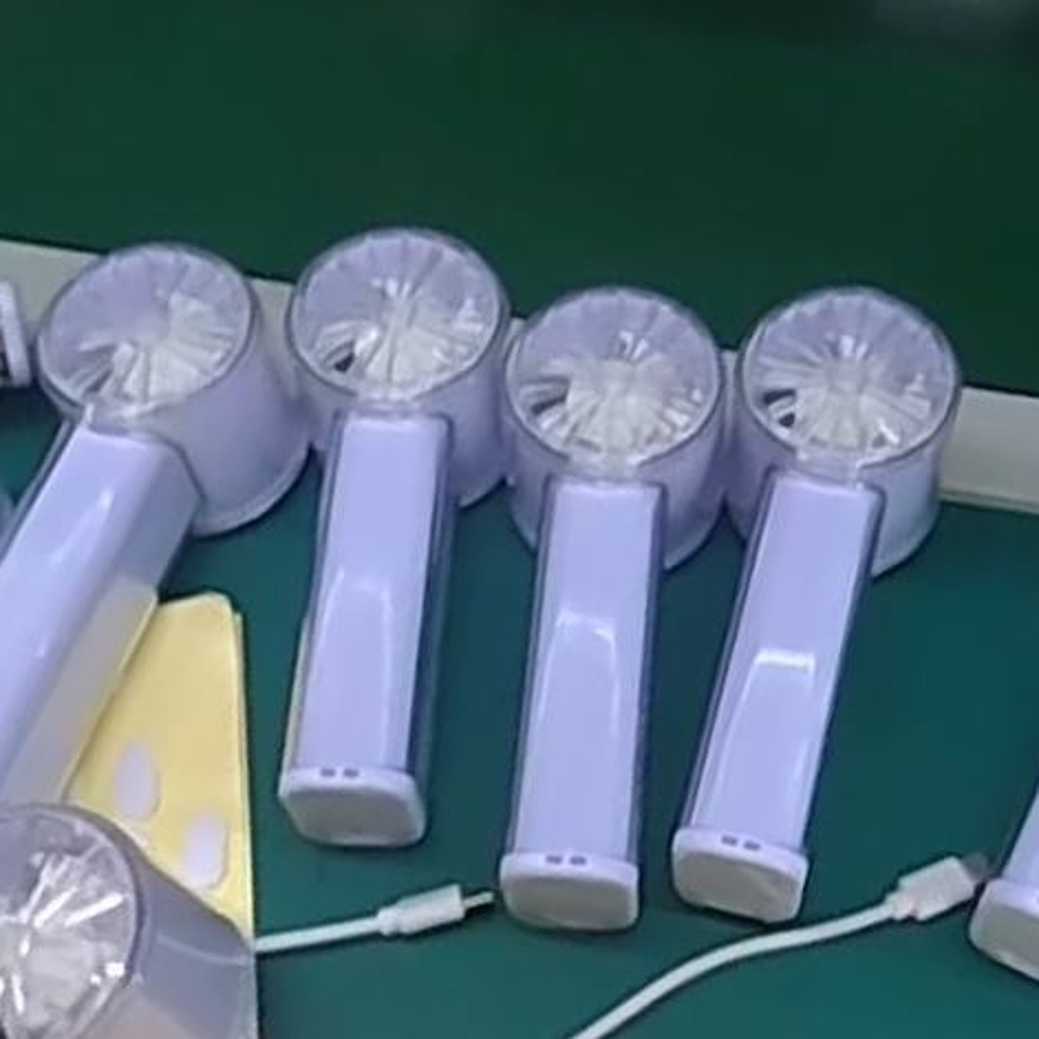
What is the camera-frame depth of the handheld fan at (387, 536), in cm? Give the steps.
Opposite edges: (399, 228), (387, 848)
True size across the line of sight ≈ 15.8 cm
Size in the image = √((399 − 387)² + (848 − 228)²) = 620 px
Focal length ≈ 1540 px
Depth = focal length × true size ÷ size in the image = 1540 × 15.8 ÷ 620 = 39.2 cm
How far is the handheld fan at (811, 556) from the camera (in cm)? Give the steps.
Opposite edges: (868, 288), (742, 920)
True size across the line of sight ≈ 15.9 cm
Size in the image = √((868 − 742)² + (920 − 288)²) = 644 px
Depth = focal length × true size ÷ size in the image = 1540 × 15.9 ÷ 644 = 38.0 cm
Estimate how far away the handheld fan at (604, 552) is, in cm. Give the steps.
Opposite edges: (616, 286), (608, 932)
True size across the line of sight ≈ 15.9 cm
Size in the image = √((616 − 608)² + (932 − 286)²) = 646 px
Depth = focal length × true size ÷ size in the image = 1540 × 15.9 ÷ 646 = 37.9 cm
